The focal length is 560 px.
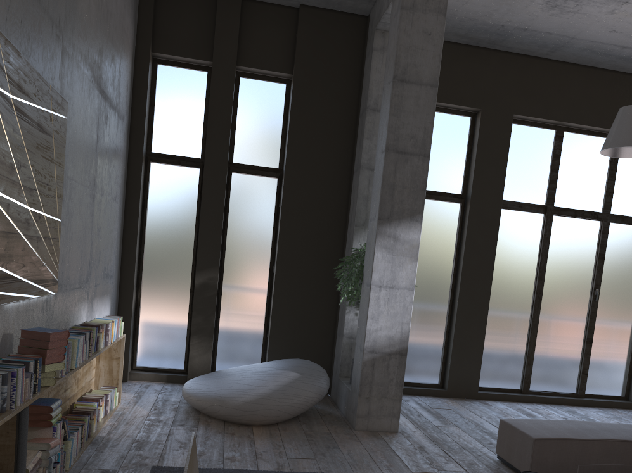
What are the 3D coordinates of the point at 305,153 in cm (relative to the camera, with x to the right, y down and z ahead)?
(-14, -109, 767)

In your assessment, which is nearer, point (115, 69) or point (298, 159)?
point (115, 69)

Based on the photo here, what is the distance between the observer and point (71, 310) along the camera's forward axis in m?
5.05

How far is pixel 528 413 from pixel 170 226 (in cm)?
564

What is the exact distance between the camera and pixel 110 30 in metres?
6.02

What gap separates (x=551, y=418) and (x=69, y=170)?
6688 millimetres

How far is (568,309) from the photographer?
28.6ft

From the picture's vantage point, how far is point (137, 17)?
740 centimetres

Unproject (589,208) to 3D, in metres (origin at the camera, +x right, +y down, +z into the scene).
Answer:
(4.27, -0.43, 8.84)

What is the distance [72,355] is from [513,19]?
21.7 ft

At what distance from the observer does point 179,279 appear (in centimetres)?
765

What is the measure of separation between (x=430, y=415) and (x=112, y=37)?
5662 millimetres

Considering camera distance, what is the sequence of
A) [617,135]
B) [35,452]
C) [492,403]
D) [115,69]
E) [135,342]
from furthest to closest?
[492,403] → [135,342] → [115,69] → [617,135] → [35,452]

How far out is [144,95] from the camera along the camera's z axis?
7373mm

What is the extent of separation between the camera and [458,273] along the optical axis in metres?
8.37

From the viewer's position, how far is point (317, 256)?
7632mm

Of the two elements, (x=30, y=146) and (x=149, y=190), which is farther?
(x=149, y=190)

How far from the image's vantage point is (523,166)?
28.5 ft

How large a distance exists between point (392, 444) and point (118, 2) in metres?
5.48

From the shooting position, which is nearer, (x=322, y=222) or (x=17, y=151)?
(x=17, y=151)

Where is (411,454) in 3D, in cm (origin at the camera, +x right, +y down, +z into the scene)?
(94, 214, 525)

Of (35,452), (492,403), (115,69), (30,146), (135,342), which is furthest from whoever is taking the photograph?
(492,403)

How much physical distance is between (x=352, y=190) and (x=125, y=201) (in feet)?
9.63
